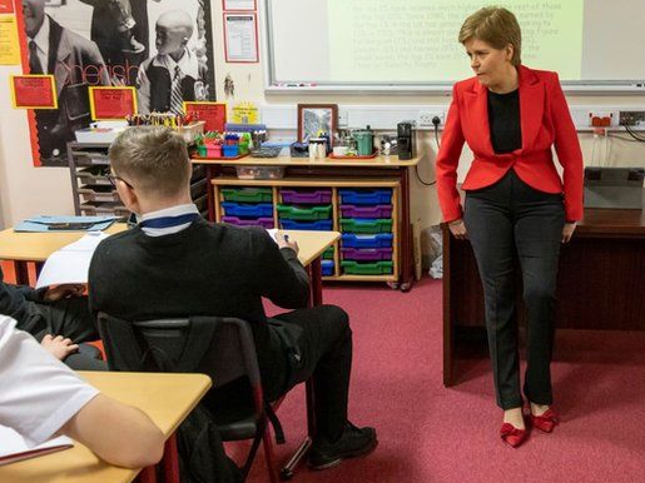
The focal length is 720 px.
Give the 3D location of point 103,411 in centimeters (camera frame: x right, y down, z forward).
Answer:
(-35, 27, 124)

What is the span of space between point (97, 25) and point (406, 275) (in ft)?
7.95

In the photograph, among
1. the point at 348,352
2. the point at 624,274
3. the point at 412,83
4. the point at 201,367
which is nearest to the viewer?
the point at 201,367

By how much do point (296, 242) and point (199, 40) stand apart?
7.76 ft

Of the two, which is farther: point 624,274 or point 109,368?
point 624,274

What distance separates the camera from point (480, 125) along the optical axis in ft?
8.04

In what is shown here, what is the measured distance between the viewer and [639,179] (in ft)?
8.85

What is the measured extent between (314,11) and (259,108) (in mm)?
677

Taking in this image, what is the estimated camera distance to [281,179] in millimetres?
4141

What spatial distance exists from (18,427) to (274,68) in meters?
3.47

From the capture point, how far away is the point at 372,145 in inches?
163

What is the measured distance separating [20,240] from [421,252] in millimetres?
2346

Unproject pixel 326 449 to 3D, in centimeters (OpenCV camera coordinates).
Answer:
(2, 69, 242)

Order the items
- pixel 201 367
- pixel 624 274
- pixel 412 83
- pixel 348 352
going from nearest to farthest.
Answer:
pixel 201 367
pixel 348 352
pixel 624 274
pixel 412 83

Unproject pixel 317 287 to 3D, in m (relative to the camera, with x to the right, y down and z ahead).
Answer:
(-0.01, 0.17, 2.70)

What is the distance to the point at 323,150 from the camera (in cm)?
416

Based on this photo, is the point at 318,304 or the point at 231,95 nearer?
the point at 318,304

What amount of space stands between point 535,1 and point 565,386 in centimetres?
223

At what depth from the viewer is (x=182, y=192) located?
1.76 meters

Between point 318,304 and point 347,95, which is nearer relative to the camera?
point 318,304

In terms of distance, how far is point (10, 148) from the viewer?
500 cm

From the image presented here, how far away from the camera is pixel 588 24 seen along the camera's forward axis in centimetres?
386

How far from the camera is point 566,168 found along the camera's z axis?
2434 mm
